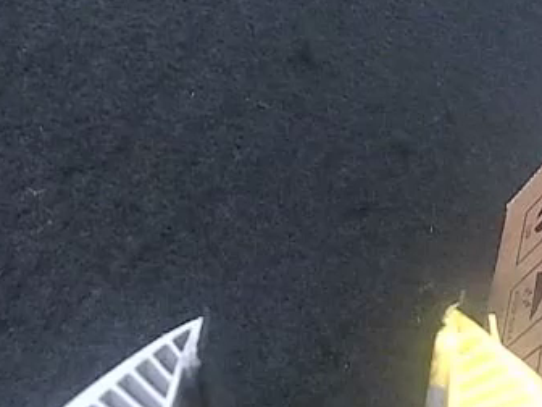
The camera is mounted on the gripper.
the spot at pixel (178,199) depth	0.21 m
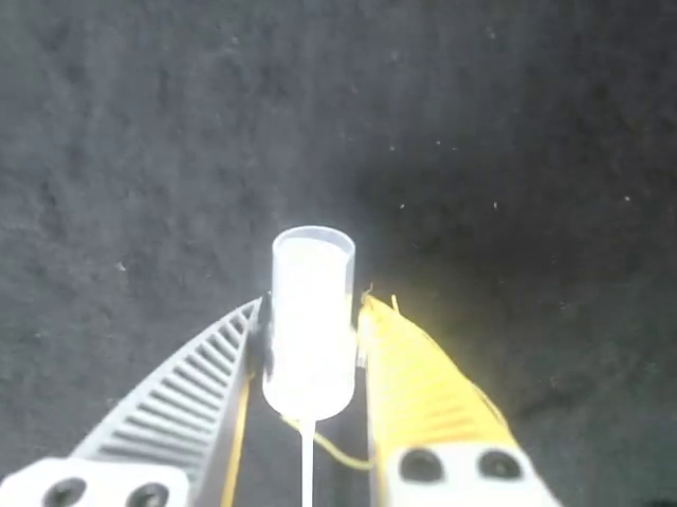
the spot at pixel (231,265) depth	0.14 m
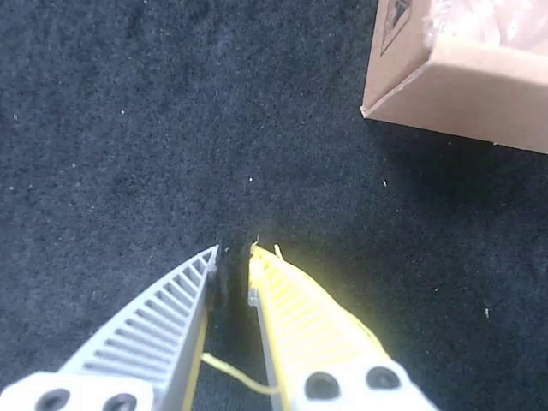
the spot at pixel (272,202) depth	0.14 m
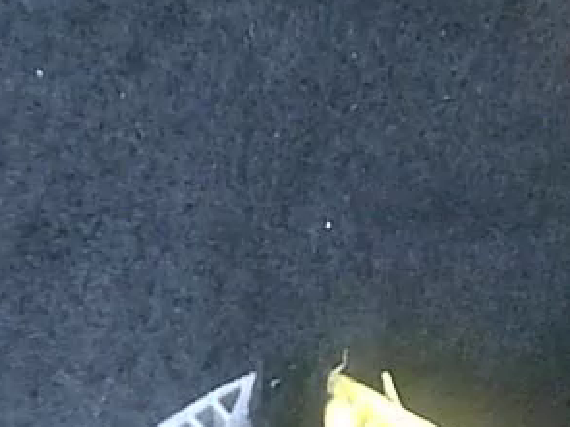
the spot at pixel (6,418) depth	0.14 m
